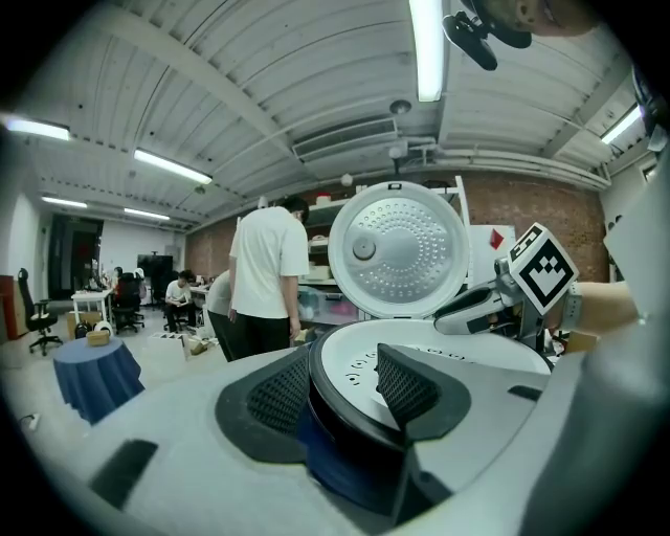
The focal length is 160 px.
camera depth of the point at (276, 132):
1.36 metres
proximity winner the point at (196, 251) vs the point at (354, 208):
the point at (354, 208)
true distance the point at (196, 251) to the point at (276, 132):
4.52 metres
closer to camera (the point at (406, 233) vs the point at (369, 158)):
the point at (406, 233)
which farther the point at (359, 150) or the point at (218, 176):
the point at (218, 176)
the point at (369, 158) to the point at (406, 233) straight line:
2.03 metres
